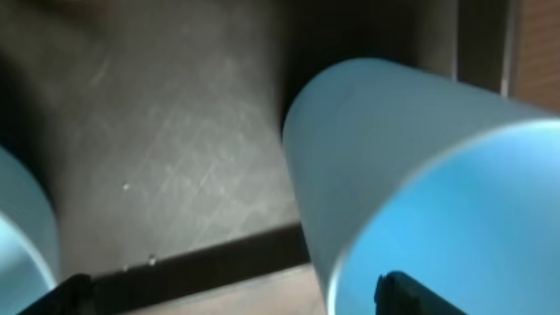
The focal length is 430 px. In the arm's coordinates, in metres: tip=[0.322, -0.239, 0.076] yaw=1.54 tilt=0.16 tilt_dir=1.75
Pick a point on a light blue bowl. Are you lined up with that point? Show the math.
Light blue bowl: pixel (467, 190)
Spot straight below the gripper: (199, 147)
Offset right in the picture ≈ 0.080 m
Offset up in the picture ≈ 0.002 m
Picture right, in the arm's axes = (cos(yaw), sin(yaw)) = (cos(1.54), sin(1.54)) = (0.031, 1.000)
Picture up, in the arm's axes = (-sin(yaw), cos(yaw)) = (-1.000, 0.031)
Move = offset right × picture right + offset up × picture up = 0.080 × (0.031, 1.000) + 0.002 × (-1.000, 0.031) = (0.000, 0.080) m
New position = tip + move = (0.322, -0.239) + (0.000, 0.080) = (0.322, -0.159) m
Distance to move = √(0.000² + 0.080²) = 0.080 m
Lined up (within 0.02 m)? 0.080 ≥ 0.02, so no
